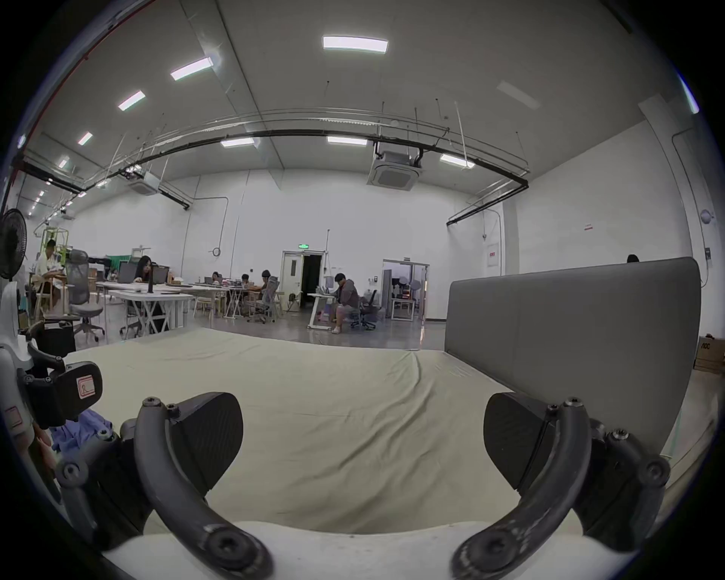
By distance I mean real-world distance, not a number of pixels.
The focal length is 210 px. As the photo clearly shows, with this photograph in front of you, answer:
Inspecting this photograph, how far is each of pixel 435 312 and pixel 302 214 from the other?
19.359 ft

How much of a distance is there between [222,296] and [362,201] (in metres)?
5.486

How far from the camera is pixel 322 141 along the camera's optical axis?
541.9cm

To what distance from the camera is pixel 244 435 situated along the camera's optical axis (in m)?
0.396

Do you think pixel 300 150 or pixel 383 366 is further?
pixel 300 150

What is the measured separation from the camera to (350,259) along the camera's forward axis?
7205mm

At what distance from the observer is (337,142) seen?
540.0cm

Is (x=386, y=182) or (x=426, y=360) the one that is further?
(x=386, y=182)

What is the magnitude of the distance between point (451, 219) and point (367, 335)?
5698 mm

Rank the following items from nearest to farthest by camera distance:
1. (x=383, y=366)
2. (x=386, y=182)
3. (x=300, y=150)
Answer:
(x=383, y=366)
(x=386, y=182)
(x=300, y=150)

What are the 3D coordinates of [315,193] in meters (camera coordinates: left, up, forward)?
(1.660, 3.432, 7.054)

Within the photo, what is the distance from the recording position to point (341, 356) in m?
1.185

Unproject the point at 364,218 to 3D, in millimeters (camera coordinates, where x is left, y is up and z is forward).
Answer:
(-60, 2524, 7241)

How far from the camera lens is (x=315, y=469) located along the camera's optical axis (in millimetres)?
335

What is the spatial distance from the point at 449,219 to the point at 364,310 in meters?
5.198

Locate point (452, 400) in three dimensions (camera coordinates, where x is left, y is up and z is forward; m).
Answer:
(-0.332, -0.407, 0.685)

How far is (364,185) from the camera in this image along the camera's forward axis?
284.48 inches

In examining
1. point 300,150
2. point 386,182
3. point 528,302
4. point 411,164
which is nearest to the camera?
point 528,302

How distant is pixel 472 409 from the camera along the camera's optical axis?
60.2cm

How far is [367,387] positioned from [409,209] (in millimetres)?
7579

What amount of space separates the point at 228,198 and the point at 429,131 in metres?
7.197

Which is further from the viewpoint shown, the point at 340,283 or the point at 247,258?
the point at 247,258

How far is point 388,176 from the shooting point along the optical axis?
158.21 inches
